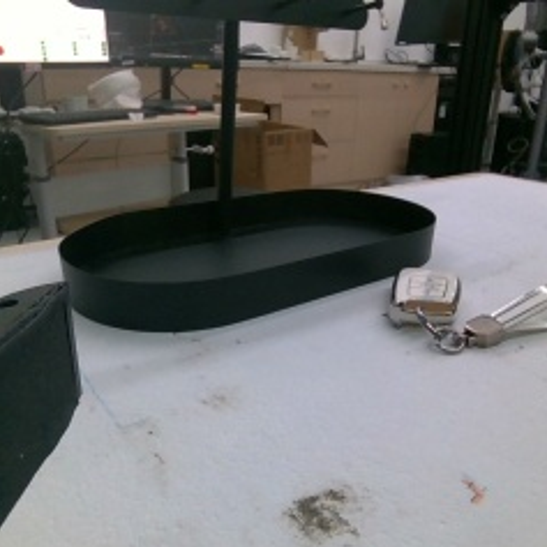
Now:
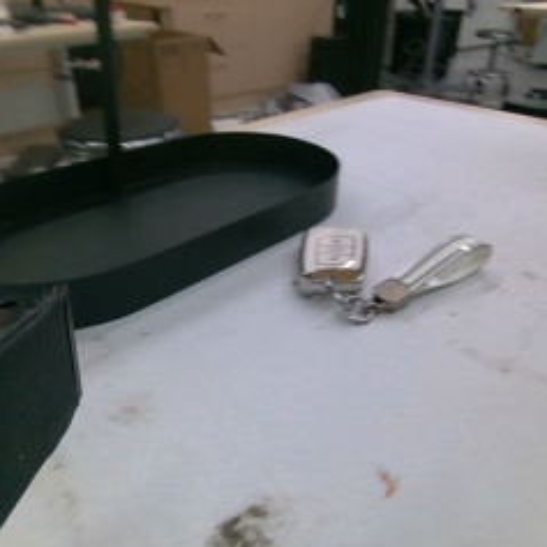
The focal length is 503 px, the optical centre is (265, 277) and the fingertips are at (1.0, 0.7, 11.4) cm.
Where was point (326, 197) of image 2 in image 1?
[419, 245]
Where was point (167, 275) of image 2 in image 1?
[263, 296]
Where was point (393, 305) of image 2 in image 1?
[486, 339]
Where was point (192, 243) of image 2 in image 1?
[289, 266]
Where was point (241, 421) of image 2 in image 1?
[324, 419]
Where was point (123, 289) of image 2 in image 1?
[221, 303]
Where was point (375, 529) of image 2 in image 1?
[457, 529]
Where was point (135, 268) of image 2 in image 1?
[235, 281]
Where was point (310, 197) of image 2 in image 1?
[403, 242]
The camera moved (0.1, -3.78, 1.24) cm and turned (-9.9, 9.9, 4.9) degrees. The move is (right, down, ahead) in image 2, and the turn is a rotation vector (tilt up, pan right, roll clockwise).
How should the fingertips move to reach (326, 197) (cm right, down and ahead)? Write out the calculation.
Same point in image 1: (419, 245)
Lens distortion: small
Without the rotation = (419, 245) rotated by (9.9, -9.9, -4.9) degrees = (324, 149)
Parallax in y = 149 - 197 = -48 px
Pixels from centre = 149 - 277 = -128 px
Depth = (focal length * move down - pixels from centre * move ahead) / parallax = (503 * (-3.78) - (-128) * 1.24) / (-48) = (-1901.34 - (-158.72)) / (-48) = -1742.62 / (-48) = 36.3 cm
Right of the camera = (x - centre x) * depth / focal length = (326 - 265) * 36.3 / 503 = 4.4 cm
Down from the camera = (y - centre y) * depth / focal length = (197 - 277) * 36.3 / 503 = -5.8 cm
From the fingertips = (right, down, depth) - fingertips = (4.4, -5.8, 36.3) - (1.0, 0.7, 11.4) = (3.4, -6.5, 24.9) cm
Is that point where the fingertips would close? no
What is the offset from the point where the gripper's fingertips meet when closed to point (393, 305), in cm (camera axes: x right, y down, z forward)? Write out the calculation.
Same point in image 1: (486, 339)
Lens distortion: small
Without the rotation = (486, 339) rotated by (9.9, -9.9, -4.9) degrees = (389, 236)
Parallax in y = 236 - 305 = -69 px
Pixels from centre = 236 - 277 = -41 px
Depth = (focal length * move down - pixels from centre * move ahead) / parallax = (503 * (-3.78) - (-41) * 1.24) / (-69) = (-1901.34 - (-50.84)) / (-69) = -1850.5 / (-69) = 26.8 cm
Right of the camera = (x - centre x) * depth / focal length = (393 - 265) * 26.8 / 503 = 6.8 cm
Down from the camera = (y - centre y) * depth / focal length = (305 - 277) * 26.8 / 503 = 1.5 cm
From the fingertips = (right, down, depth) - fingertips = (6.8, 1.5, 26.8) - (1.0, 0.7, 11.4) = (5.8, 0.8, 15.4) cm
Is that point where the fingertips would close? no
